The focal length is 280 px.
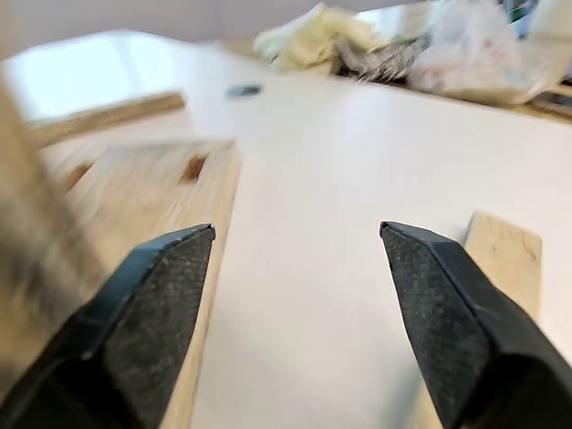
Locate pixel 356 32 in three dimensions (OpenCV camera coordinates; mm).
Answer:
(119, -309, 478)

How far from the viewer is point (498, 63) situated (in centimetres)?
36.8

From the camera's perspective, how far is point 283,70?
1.673 ft

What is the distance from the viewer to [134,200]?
21.2 centimetres

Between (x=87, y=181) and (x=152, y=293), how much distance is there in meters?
0.22

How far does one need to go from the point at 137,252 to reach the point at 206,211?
0.416 ft

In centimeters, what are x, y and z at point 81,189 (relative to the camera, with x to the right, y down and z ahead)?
(-16.4, -2.0, 22.6)

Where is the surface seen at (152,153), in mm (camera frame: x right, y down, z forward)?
(-120, -55, 255)

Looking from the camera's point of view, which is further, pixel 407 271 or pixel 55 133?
pixel 55 133

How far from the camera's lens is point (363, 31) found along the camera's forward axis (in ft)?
1.59

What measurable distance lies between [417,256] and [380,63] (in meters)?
0.50

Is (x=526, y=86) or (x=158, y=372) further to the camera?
(x=526, y=86)

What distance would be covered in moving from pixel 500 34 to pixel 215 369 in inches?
20.83

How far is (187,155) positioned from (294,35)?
0.37m

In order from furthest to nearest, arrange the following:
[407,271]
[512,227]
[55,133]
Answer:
[55,133], [512,227], [407,271]

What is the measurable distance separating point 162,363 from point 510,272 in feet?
0.53

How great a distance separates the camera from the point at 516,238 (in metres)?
0.15

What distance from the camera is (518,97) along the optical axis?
368 millimetres

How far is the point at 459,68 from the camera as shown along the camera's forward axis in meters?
0.38

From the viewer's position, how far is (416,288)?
0.241ft

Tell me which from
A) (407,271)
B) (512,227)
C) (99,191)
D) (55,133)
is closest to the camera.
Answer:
(407,271)

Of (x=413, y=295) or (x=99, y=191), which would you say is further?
(x=99, y=191)

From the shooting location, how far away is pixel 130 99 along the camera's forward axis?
360mm
